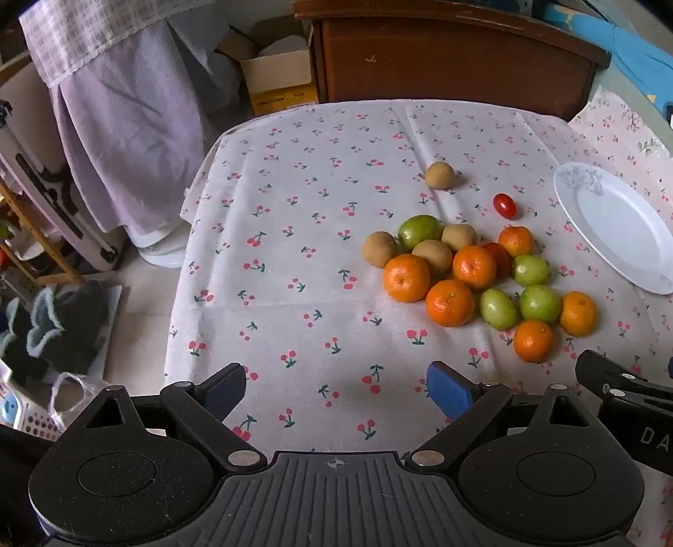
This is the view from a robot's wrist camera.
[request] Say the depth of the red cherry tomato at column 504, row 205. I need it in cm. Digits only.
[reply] 25.0
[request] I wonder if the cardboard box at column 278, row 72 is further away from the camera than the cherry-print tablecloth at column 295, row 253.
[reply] yes
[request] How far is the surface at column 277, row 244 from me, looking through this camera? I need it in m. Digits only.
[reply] 0.256
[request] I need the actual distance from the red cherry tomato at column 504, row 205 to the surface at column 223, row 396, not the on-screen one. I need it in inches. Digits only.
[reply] 10.5
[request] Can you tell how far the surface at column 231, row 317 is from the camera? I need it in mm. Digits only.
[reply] 218
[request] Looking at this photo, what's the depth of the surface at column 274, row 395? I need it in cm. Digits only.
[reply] 18.6
